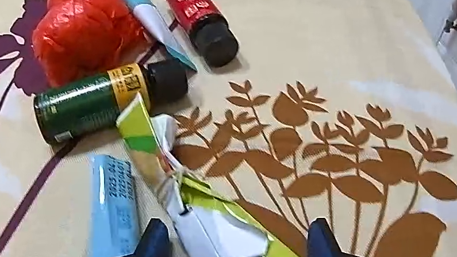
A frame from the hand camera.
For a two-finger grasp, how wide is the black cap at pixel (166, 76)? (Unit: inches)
0.7 inches.
